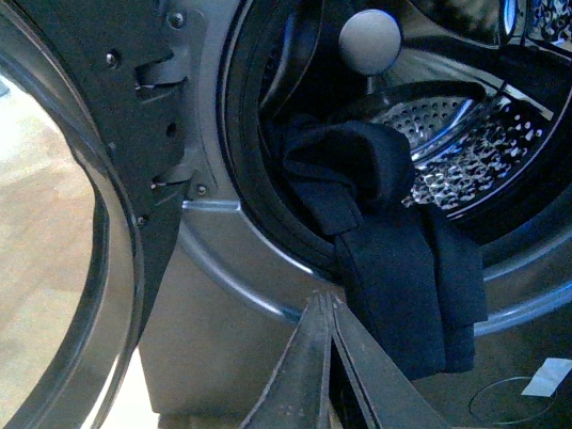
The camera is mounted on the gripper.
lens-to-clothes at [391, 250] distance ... 0.442 m
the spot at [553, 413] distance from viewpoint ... 0.586 m
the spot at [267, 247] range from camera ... 0.440 m
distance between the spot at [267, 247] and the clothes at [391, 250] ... 0.128 m
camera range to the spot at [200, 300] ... 0.471 m
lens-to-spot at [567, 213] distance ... 0.428 m
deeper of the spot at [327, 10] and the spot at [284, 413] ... The spot at [327, 10]
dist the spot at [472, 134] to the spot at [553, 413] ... 0.460 m
